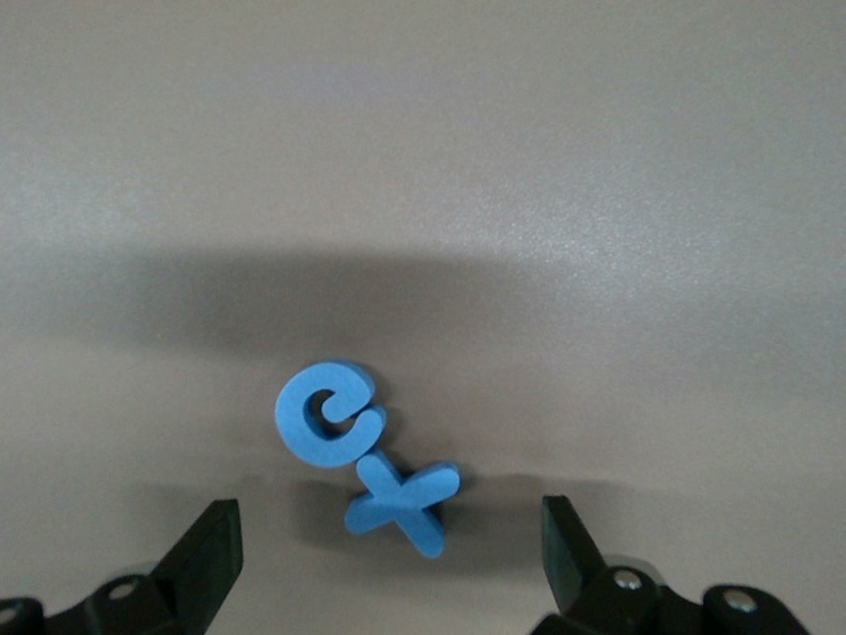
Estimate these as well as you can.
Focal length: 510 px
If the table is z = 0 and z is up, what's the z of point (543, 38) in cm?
0.0

